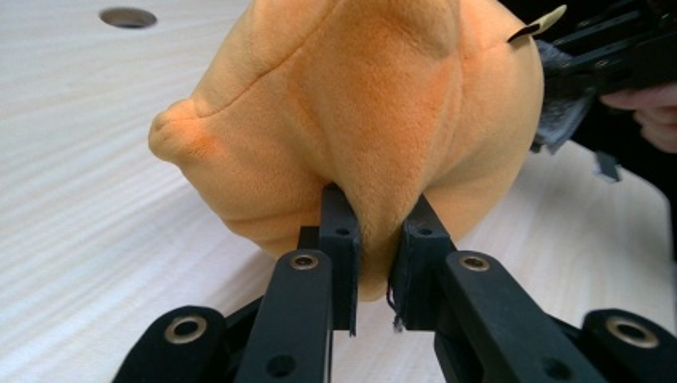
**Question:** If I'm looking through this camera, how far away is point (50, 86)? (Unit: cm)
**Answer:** Point (50, 86) is at a depth of 24.7cm.

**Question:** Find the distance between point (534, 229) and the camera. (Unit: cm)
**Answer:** Relative to the camera, point (534, 229) sits at a depth of 27.0cm.

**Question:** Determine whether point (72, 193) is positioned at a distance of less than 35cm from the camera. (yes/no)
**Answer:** Yes.

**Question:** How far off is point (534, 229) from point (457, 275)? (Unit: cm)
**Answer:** Point (457, 275) and point (534, 229) are 24.0cm apart.

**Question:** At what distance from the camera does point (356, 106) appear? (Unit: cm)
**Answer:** From the viewpoint of this photo, point (356, 106) is 7.9cm away.

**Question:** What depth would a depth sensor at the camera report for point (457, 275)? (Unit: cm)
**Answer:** Point (457, 275) is at a depth of 6.8cm.

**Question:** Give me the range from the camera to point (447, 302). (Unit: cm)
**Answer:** The distance between the lens and point (447, 302) is 7.4cm.

